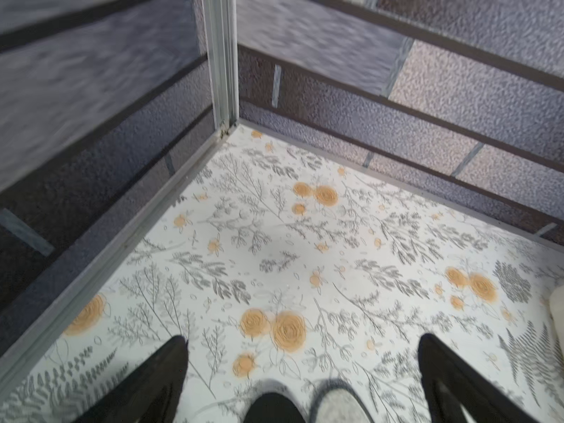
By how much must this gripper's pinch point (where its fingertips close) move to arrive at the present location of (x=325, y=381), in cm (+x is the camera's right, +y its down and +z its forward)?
(3.9, 11.6, 15.1)

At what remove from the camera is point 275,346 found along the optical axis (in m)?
0.260

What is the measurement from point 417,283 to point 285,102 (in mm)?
360

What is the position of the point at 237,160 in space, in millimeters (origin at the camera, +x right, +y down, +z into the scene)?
(-73, -80, 403)

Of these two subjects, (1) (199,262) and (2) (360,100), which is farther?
(2) (360,100)

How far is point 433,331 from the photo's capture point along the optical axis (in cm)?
28.5

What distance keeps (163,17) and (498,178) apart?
1.808 feet

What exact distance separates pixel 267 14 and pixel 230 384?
1.480ft

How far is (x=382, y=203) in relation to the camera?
1.283 ft

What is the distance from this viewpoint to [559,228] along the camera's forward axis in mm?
401

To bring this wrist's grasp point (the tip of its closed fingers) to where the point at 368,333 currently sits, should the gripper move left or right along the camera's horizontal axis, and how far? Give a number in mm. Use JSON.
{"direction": "right", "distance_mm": 96}

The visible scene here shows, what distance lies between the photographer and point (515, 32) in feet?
0.871

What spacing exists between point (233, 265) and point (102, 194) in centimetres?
17.8

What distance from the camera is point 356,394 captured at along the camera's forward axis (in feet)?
0.796

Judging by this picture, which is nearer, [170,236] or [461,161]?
[170,236]

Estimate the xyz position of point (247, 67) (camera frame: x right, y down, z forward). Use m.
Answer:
(-0.058, -0.238, 0.423)

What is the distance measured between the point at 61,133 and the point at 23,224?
8.6 centimetres

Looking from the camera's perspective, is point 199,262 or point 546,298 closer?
point 199,262

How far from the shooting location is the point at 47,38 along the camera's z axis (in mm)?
202

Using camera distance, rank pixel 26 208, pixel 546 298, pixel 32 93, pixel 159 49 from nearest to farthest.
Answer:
pixel 32 93, pixel 26 208, pixel 159 49, pixel 546 298

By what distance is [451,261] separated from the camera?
0.344 metres

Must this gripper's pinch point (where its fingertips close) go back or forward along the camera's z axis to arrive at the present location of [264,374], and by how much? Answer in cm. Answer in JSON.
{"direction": "forward", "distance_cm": 15.0}

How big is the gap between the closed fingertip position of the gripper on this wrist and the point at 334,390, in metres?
0.198

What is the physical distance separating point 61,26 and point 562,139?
23.55 inches

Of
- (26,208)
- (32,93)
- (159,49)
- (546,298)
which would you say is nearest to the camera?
(32,93)

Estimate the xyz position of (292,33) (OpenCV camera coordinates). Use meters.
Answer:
(0.017, -0.255, 0.361)

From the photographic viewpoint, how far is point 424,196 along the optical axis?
1.360ft
